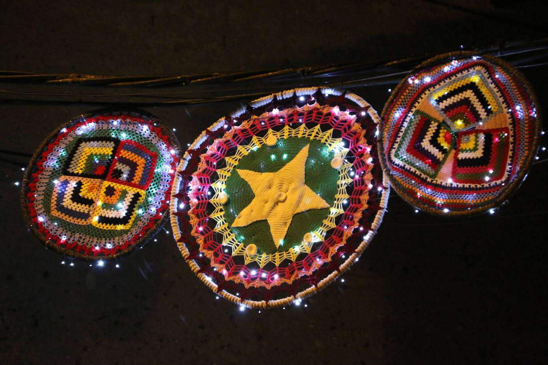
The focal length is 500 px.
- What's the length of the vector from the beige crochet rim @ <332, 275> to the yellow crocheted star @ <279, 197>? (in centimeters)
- 31 centimeters
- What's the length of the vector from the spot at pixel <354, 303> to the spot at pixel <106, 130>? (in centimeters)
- 126 centimeters
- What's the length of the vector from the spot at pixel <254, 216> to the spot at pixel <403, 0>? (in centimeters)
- 127 centimeters
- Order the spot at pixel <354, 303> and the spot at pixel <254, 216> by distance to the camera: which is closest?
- the spot at pixel <254, 216>
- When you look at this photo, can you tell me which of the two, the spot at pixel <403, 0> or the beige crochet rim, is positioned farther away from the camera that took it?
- the spot at pixel <403, 0>
